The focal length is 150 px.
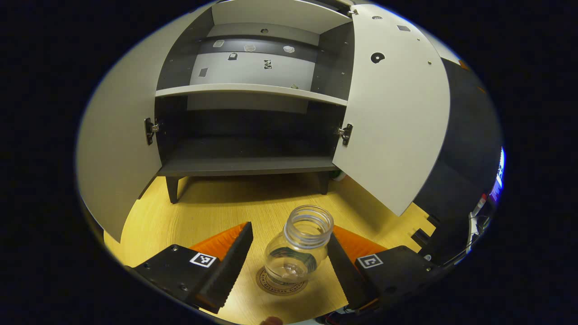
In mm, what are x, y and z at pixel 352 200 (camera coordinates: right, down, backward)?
(201, 128, -411)

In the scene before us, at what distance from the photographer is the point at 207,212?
0.304m

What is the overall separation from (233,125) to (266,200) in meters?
0.330

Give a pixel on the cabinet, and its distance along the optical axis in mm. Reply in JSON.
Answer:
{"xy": [253, 108], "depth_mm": 477}

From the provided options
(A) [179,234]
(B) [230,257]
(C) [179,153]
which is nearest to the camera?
(B) [230,257]

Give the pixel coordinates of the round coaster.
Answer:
[281,285]

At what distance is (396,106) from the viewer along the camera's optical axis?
0.183 metres

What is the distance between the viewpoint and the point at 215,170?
0.278 metres

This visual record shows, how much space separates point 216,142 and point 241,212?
0.259 metres

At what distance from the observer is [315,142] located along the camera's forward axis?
473mm

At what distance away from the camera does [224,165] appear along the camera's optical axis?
29.9 centimetres

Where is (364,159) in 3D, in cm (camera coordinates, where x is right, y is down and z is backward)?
(15.8, -1.4, -27.1)

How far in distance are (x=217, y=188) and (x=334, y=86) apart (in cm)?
50.2

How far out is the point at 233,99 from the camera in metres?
0.439

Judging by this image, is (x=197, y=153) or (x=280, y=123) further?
(x=280, y=123)

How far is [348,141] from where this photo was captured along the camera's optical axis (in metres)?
0.311

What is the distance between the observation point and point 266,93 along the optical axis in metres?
0.255

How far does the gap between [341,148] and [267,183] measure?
25.2 centimetres

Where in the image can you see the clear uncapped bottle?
(295, 253)

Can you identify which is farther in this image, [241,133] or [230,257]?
[241,133]
